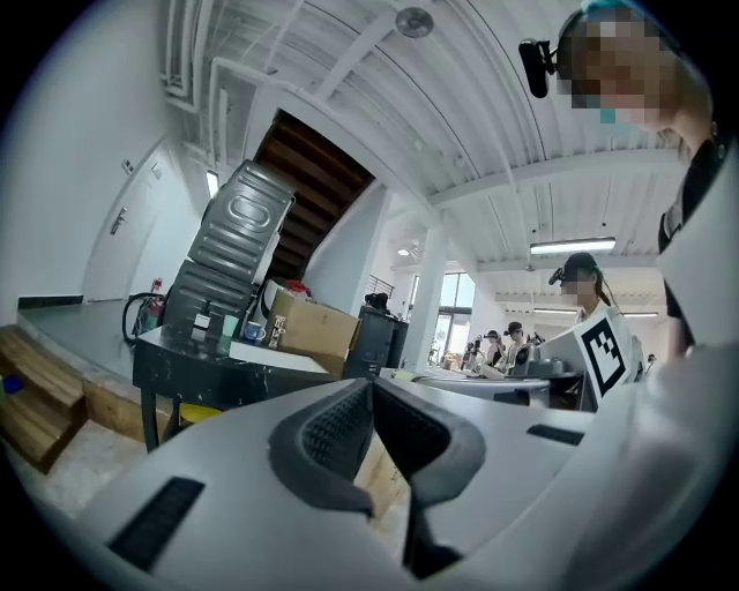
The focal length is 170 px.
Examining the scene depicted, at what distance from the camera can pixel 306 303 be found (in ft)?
3.416

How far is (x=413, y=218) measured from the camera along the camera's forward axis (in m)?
2.716

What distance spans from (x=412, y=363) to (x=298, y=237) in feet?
7.284

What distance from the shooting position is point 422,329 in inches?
74.01

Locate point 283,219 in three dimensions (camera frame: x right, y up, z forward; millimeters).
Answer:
(-726, 631, 1314)

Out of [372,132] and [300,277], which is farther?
[300,277]

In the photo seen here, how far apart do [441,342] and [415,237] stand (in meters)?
2.379

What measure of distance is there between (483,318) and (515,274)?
1280 mm

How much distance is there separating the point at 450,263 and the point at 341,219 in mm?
2551

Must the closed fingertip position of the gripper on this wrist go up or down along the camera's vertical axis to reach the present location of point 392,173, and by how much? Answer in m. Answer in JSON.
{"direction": "up", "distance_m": 1.306}

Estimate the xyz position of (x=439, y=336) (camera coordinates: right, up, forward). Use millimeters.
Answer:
(1599, -966, 3800)

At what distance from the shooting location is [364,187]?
188.0 centimetres

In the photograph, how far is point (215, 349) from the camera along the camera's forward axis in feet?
1.559

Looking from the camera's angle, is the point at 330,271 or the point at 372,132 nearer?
the point at 372,132

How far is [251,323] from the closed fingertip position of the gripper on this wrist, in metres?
0.913

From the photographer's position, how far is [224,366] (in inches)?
15.57

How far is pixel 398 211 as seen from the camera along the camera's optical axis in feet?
8.625

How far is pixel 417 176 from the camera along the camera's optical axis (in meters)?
1.740

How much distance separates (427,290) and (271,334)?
5.484 ft

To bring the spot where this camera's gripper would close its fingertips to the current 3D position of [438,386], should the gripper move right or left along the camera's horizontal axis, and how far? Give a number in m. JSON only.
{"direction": "right", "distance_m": 0.042}

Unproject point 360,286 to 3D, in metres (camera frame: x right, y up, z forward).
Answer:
(-0.083, 0.072, 1.585)

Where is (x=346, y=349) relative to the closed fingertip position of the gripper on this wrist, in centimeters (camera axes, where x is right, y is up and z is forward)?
(-17.9, -35.7, 115.7)

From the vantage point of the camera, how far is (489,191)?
4.735 ft

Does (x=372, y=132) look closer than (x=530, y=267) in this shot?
Yes

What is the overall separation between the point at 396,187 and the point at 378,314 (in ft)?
4.657

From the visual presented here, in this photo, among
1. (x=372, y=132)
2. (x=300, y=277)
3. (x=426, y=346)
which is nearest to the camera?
(x=372, y=132)

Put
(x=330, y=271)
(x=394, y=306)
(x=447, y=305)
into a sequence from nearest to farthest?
(x=330, y=271) < (x=394, y=306) < (x=447, y=305)
